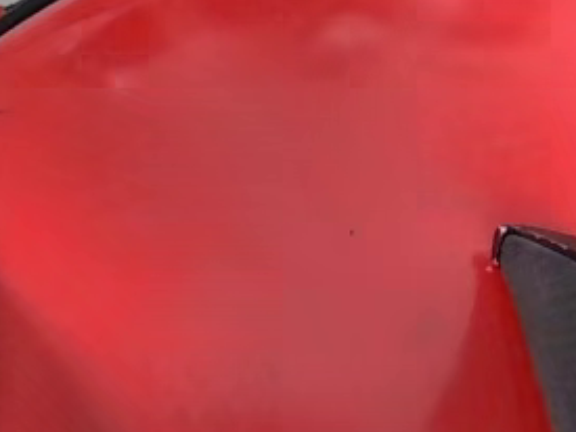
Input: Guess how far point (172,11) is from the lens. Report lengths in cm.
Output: approx. 11.8 cm
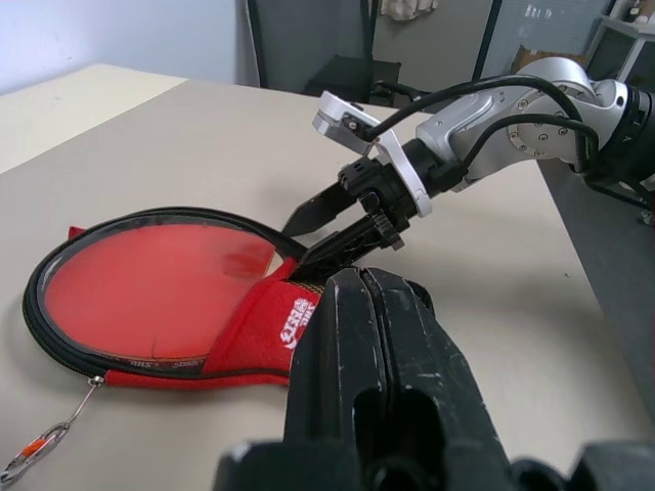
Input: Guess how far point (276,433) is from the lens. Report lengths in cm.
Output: approx. 22.7 cm
